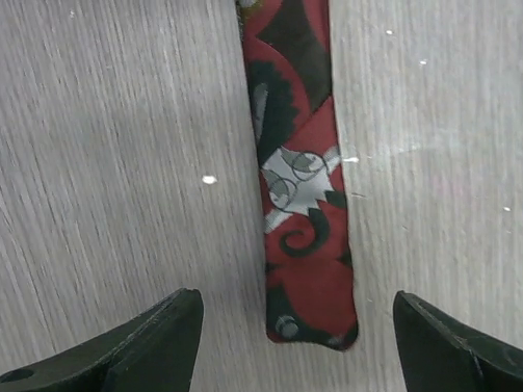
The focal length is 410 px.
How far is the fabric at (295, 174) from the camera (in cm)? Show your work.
True size ≈ 3.3 cm
Endpoints: (260, 178), (341, 170)
Size in the image = √((341 - 260)² + (178 - 170)²) = 81 px
Distance from the camera = focal length × true size / size in the image = 410 × 3.3 / 81 = 16.7 cm
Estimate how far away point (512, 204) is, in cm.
18.6
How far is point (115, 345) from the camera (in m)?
0.092
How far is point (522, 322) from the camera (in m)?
0.200
